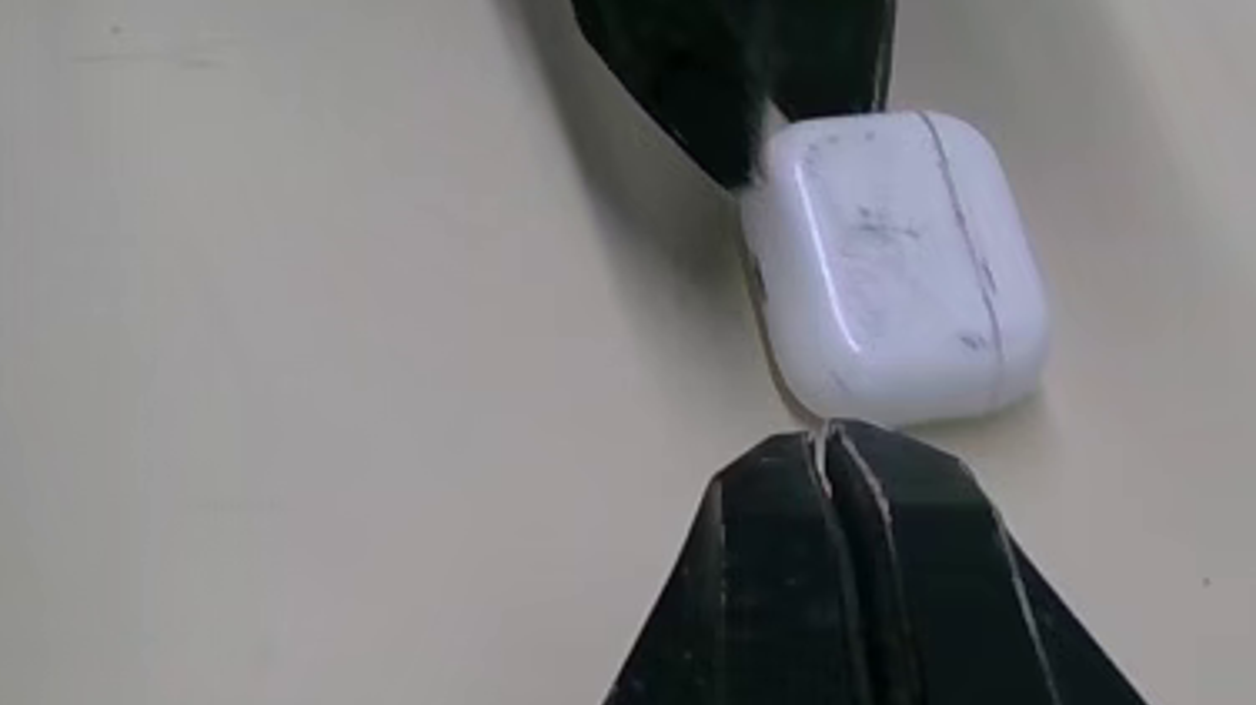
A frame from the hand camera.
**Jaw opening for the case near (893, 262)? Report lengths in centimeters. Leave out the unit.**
4.5

